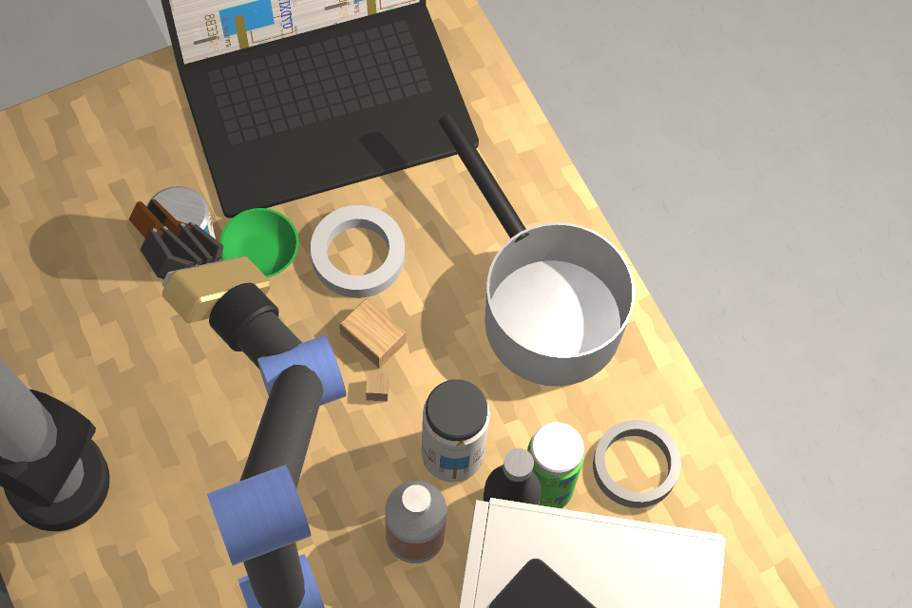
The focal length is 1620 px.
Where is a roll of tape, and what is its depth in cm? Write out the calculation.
Pixel: (357, 220)
Edge pixels: (311, 251), (404, 251)
Apparent size = 404 - 311 = 93 px
True size: about 11.1 cm
Depth = focal length * true size / apparent size = 1620 * 11.1 / 93 = 193.4 cm
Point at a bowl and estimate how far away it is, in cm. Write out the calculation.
Pixel: (261, 239)
Edge pixels: (226, 225), (296, 254)
Apparent size = sqrt((296 - 226)^2 + (254 - 225)^2) = 76 px
True size: about 9.1 cm
Depth = focal length * true size / apparent size = 1620 * 9.1 / 76 = 194.0 cm
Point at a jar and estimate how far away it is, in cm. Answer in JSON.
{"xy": [557, 462], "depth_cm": 171.1}
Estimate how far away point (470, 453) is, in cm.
176.4
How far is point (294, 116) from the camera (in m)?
2.023
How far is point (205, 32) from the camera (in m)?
2.007
